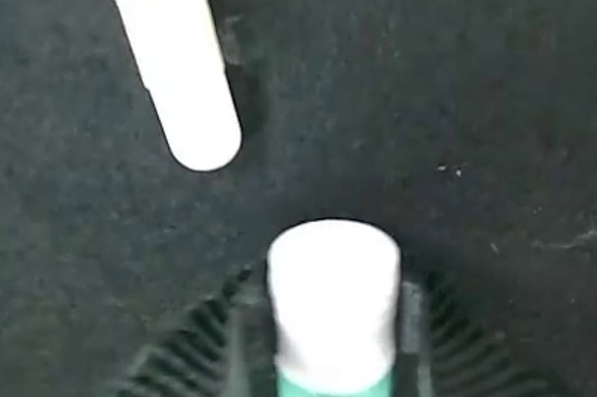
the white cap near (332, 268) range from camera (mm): 114
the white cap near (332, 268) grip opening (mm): 20
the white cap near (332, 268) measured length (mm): 30
